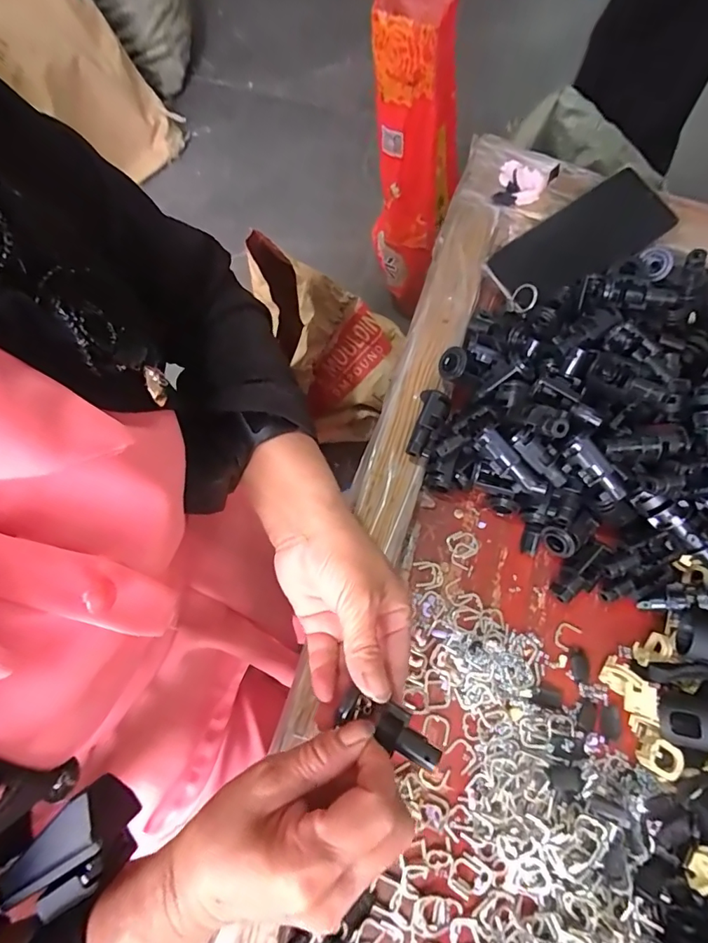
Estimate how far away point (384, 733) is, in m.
0.229
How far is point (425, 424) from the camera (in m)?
0.357
